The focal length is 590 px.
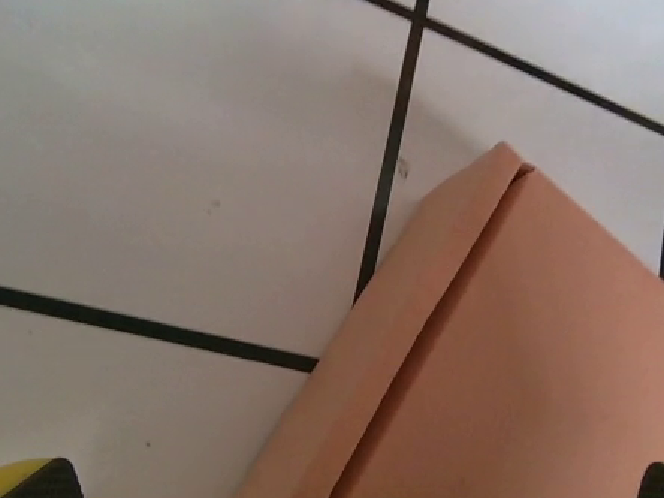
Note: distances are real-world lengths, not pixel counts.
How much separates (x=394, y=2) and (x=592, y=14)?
72mm

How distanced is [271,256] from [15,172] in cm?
5.8

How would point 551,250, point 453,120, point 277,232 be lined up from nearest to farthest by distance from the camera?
point 551,250
point 277,232
point 453,120

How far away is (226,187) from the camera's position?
0.467 ft

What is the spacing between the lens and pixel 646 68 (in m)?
0.196

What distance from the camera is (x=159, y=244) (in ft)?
0.444

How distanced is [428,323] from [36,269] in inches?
3.25

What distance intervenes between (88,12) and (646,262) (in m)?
0.172

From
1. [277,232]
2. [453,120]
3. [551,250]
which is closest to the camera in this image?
[551,250]

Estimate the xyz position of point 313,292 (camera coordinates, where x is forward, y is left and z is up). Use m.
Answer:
(0.146, 0.005, -0.011)

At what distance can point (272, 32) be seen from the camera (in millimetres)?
152

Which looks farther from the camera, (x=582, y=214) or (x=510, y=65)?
(x=510, y=65)

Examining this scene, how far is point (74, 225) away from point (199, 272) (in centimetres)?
2.9

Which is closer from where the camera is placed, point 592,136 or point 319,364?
point 319,364

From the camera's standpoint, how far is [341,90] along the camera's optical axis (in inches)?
6.16

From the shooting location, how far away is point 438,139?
164 millimetres

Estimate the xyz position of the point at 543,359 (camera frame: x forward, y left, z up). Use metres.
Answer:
(0.118, -0.043, -0.023)

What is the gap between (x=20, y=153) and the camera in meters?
0.129

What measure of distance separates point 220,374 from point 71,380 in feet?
0.103

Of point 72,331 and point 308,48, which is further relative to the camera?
point 308,48

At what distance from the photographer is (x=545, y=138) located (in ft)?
0.580

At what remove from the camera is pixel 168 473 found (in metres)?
0.128

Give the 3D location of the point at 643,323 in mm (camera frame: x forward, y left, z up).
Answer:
(128, -69, -17)
